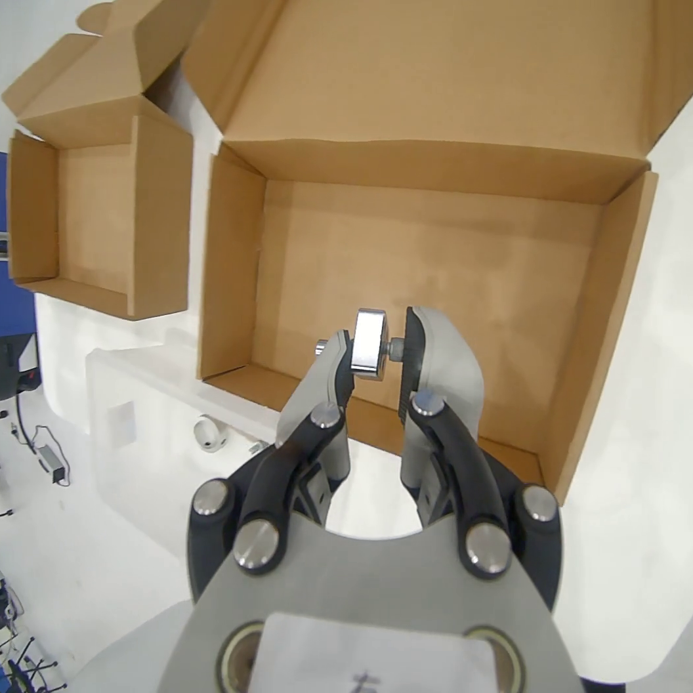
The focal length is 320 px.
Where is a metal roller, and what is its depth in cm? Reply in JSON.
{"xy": [367, 351], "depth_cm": 12.0}
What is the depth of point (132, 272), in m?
0.320
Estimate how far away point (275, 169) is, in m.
0.290
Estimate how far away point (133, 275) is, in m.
0.321
